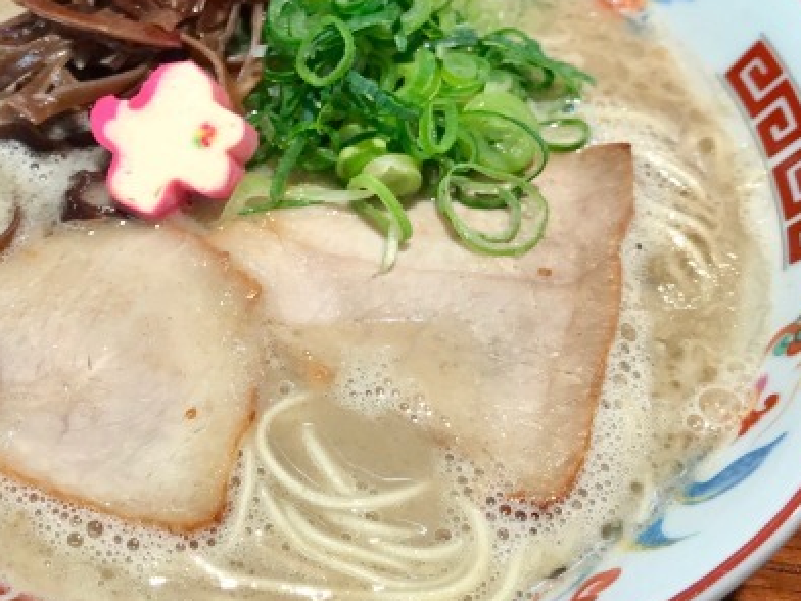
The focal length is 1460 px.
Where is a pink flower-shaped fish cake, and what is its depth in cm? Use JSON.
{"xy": [172, 142], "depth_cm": 25.7}
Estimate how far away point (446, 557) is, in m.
0.23
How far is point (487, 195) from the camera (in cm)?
26.6
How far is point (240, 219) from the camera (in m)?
0.26
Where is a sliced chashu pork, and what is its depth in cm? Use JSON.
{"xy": [66, 358], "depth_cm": 24.7}
